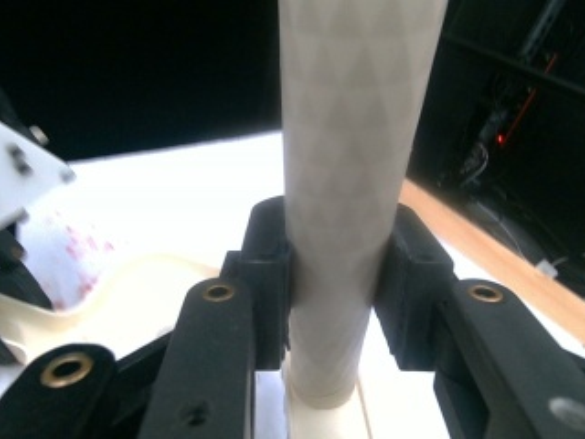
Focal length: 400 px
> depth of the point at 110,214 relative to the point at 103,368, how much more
272 millimetres
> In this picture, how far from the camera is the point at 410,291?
79 millimetres
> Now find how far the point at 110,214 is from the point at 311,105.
307 millimetres
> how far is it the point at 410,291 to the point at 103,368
56 millimetres
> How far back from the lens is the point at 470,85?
1302 millimetres
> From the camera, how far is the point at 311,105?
68 millimetres
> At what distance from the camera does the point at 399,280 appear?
83 millimetres
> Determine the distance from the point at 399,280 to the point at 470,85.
1421 millimetres
